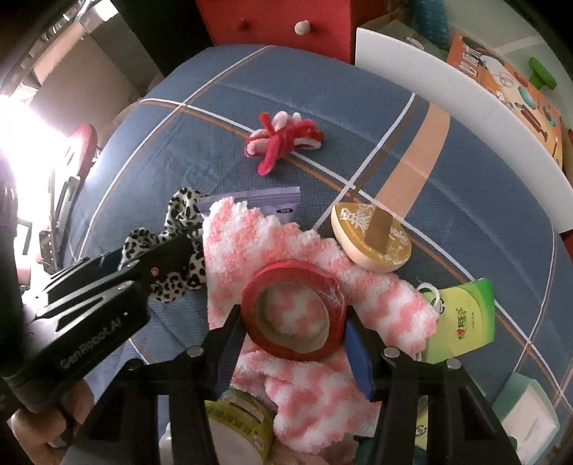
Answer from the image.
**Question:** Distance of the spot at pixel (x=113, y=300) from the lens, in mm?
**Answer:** That's 62 millimetres.

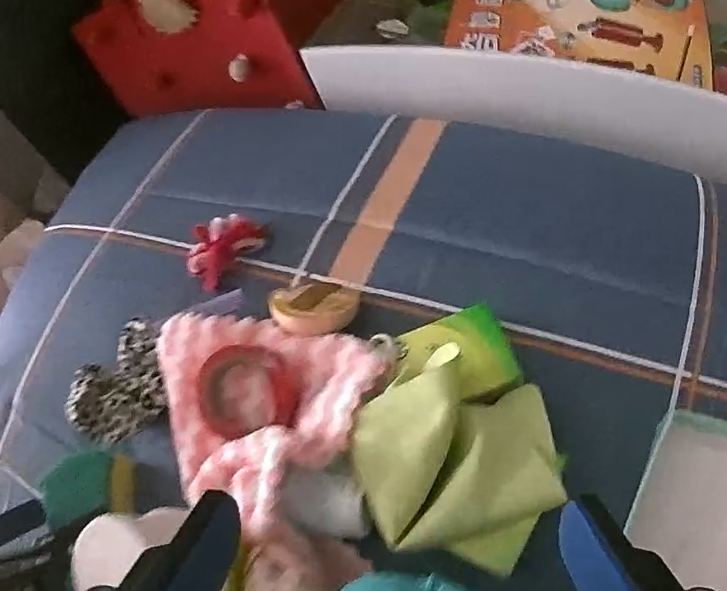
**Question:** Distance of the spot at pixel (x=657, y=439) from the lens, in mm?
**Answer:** That's 210 millimetres.

